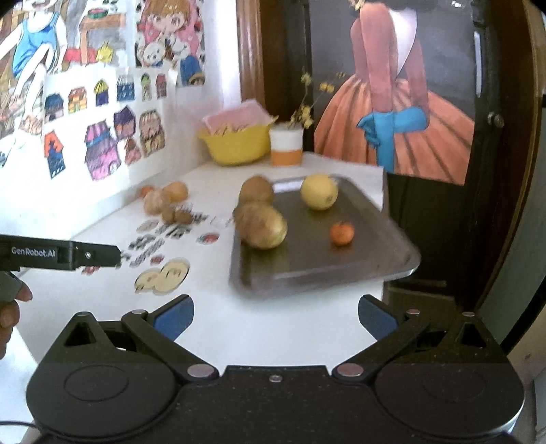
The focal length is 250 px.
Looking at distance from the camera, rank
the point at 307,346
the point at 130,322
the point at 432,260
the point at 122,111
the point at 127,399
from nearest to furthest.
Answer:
the point at 127,399 → the point at 130,322 → the point at 307,346 → the point at 122,111 → the point at 432,260

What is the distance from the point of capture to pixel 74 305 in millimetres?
230

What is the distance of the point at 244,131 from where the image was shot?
0.570 meters

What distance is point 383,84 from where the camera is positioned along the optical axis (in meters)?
0.705

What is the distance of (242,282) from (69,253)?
0.165m

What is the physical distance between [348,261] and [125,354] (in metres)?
0.259

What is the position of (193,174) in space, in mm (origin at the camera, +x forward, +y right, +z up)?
(627, -212, 160)

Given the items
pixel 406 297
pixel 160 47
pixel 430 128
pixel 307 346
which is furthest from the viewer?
pixel 406 297

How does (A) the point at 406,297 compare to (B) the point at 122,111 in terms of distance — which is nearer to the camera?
(B) the point at 122,111

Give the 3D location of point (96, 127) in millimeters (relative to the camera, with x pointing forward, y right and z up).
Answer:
(361, -335, 202)

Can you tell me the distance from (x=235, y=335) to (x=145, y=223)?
0.947 ft

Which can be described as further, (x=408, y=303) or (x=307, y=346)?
(x=408, y=303)

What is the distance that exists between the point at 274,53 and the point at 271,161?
407 millimetres

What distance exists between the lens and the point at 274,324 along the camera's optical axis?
8.63 inches

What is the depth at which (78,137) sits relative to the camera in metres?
0.334

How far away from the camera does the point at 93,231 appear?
0.385 m

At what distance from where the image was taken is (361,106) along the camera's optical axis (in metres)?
0.778

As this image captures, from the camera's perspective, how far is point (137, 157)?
1.539 feet

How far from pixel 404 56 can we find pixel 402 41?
2.23 inches

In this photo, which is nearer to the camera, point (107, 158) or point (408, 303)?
point (107, 158)

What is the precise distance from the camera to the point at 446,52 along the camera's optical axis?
0.543m

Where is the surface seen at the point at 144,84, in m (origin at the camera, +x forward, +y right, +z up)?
(0.438, -0.290, 0.334)

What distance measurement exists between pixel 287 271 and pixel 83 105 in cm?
45.5
